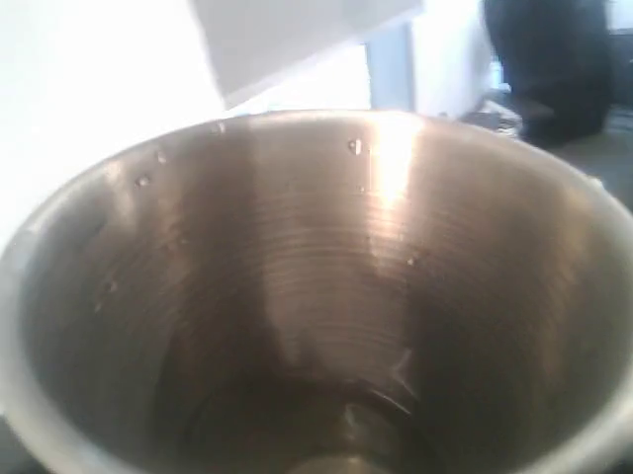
**Question:** Verify: the surface at x=412, y=18 has smaller depth from the camera than the surface at x=53, y=136. (yes/no)
**Answer:** No

**Question:** I'm trying to figure out if the surface at x=562, y=139 or the surface at x=161, y=40 is closer to the camera. Which?
**Answer:** The surface at x=161, y=40

**Question:** How far is the surface at x=470, y=27 located from the surface at x=53, y=136? A rough figure will do. Write numbers in words.
**Answer:** Two hundred thirty-six centimetres

**Question:** Tell me the distance between the camera and the surface at x=589, y=60. A rough figure will do. Write numbers in words.
**Answer:** One hundred fifty-one centimetres

**Question:** Guess how far the surface at x=444, y=28 is from the lens. A rough figure will do. Write numbers in words.
**Answer:** Two hundred twenty-one centimetres

